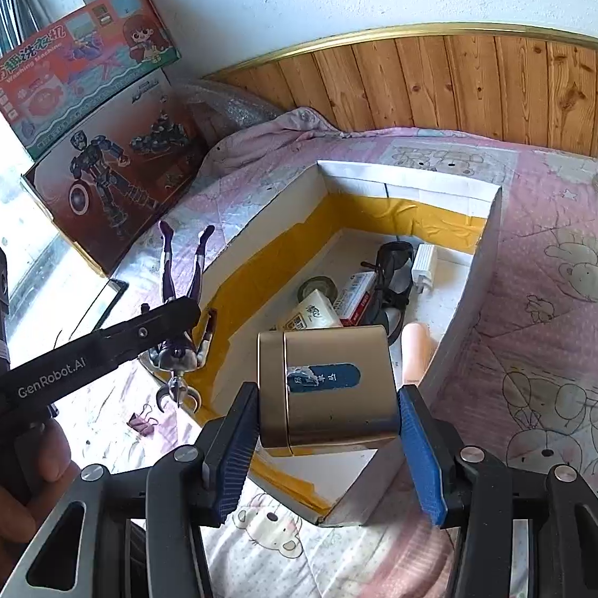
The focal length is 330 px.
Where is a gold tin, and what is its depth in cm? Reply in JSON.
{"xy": [327, 383], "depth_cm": 12.1}
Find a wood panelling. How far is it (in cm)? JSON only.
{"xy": [532, 90], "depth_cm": 40.0}
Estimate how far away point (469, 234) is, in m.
0.326
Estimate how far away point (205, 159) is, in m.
0.728
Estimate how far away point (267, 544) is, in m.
0.242
